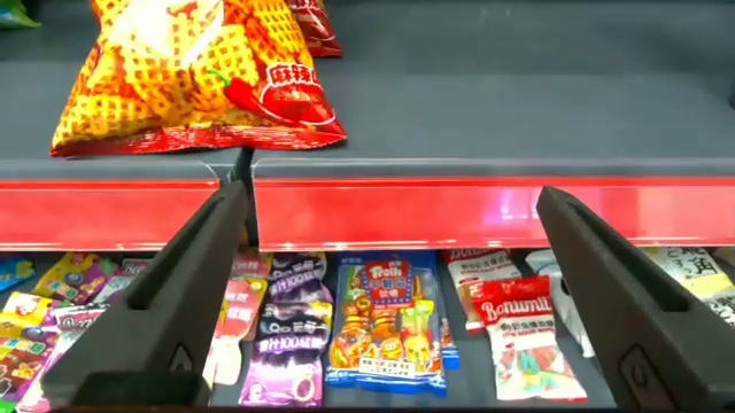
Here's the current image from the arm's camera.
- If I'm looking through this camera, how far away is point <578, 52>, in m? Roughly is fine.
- Maybe 0.33 m.
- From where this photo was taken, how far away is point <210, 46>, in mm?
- Its depth is about 222 mm.
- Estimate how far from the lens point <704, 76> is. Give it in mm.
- It's 298 mm away.
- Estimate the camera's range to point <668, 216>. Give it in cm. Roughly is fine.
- It's roughly 25 cm from the lens.
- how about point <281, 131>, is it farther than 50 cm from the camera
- No.
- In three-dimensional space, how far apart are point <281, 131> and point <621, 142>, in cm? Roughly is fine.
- I'd say 23 cm.
